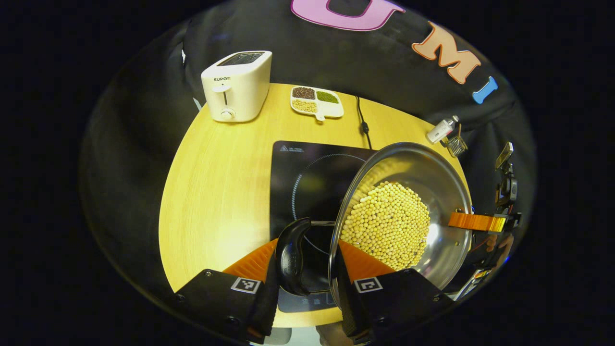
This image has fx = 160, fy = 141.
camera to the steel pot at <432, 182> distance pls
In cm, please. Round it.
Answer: Around 22 cm.
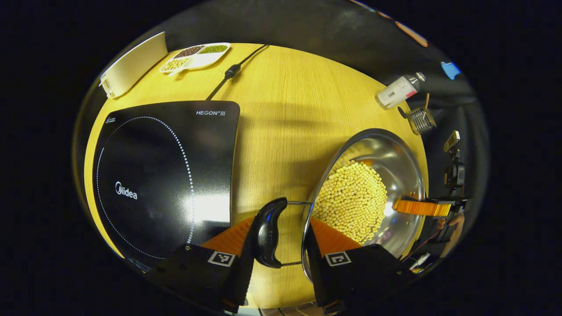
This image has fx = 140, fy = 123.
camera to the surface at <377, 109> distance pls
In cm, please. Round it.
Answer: Around 33 cm.
